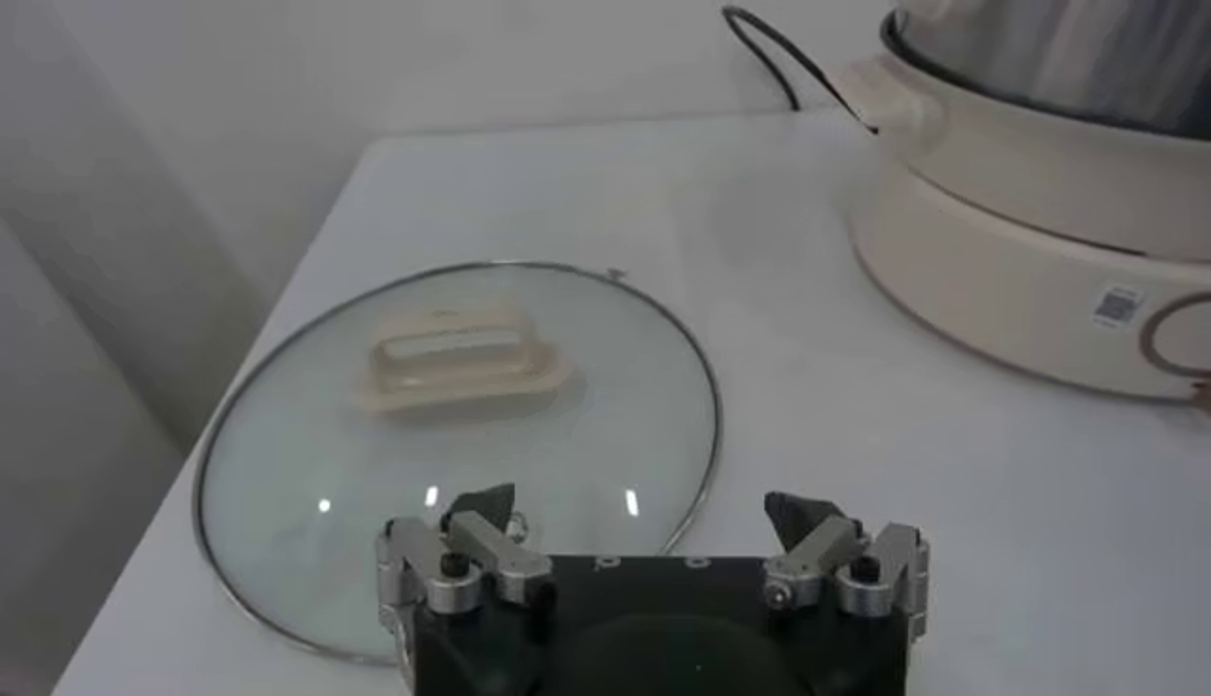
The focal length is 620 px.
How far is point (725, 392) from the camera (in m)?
0.362
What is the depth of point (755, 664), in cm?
12.6
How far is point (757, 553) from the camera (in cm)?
28.6
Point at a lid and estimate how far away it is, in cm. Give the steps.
Location: (498, 373)
Edge pixels: (204, 547), (699, 348)
Span in pixels = sqrt((699 - 204)^2 + (547 - 348)^2) = 534 px
True span: about 27.6 cm
Distance from the camera = focal length * true span / span in pixels = 620 * 27.6 / 534 = 32.0 cm
